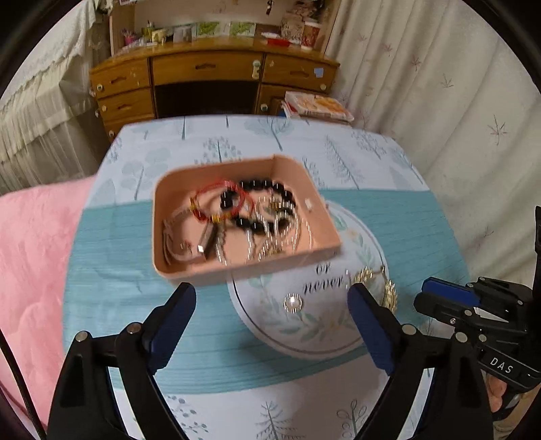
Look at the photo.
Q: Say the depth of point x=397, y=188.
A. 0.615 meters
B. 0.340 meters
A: B
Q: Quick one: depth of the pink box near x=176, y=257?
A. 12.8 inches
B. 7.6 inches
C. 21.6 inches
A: B
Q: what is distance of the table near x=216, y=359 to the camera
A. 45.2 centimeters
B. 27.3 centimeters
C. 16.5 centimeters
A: C
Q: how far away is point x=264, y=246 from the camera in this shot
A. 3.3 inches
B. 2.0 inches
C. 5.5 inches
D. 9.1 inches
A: D
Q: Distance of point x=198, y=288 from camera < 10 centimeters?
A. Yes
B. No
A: B
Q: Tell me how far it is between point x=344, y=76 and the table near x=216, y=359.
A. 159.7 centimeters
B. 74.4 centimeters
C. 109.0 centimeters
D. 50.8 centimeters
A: C
